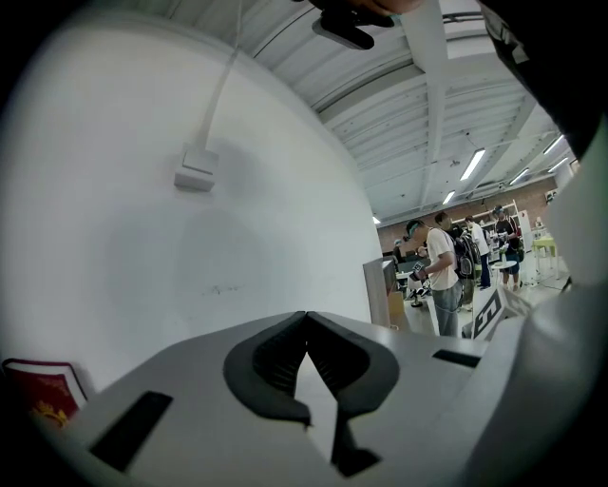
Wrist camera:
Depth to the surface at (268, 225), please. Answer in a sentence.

The range from the camera to the surface at (268, 225) is 0.404 meters.

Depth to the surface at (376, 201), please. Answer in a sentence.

The range from the camera to the surface at (376, 201) is 3.050 meters.

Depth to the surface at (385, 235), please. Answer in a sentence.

The range from the camera to the surface at (385, 235) is 4.649 meters.

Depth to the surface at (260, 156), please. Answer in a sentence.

The range from the camera to the surface at (260, 156) is 0.435 meters.

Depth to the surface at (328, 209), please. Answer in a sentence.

The range from the camera to the surface at (328, 209) is 0.743 meters.

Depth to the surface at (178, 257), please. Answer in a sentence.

The range from the camera to the surface at (178, 257) is 0.212 meters.

